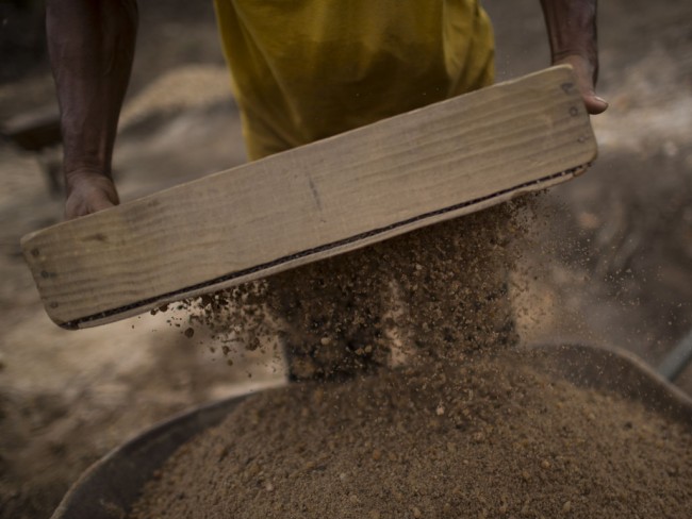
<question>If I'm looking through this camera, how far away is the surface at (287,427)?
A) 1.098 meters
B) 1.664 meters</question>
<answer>A</answer>
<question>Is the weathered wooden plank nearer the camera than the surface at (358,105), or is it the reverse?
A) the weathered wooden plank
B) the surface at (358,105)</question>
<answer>A</answer>
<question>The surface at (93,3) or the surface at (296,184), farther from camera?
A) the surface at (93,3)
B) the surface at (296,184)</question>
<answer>A</answer>
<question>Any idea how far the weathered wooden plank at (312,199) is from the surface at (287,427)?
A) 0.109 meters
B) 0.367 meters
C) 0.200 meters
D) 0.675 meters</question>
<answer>B</answer>
